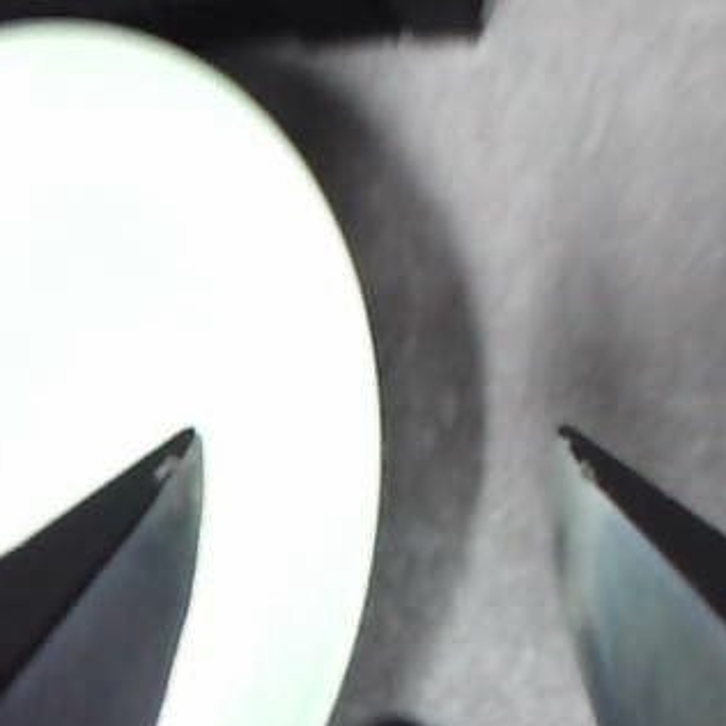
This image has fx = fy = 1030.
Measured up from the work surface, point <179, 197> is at 0.0cm.
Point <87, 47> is 2.6cm above the work surface.
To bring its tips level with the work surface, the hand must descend 6.8cm.
